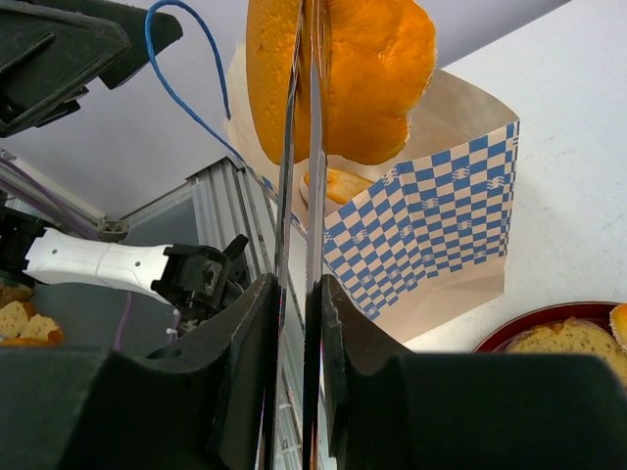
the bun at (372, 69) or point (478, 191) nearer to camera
the bun at (372, 69)
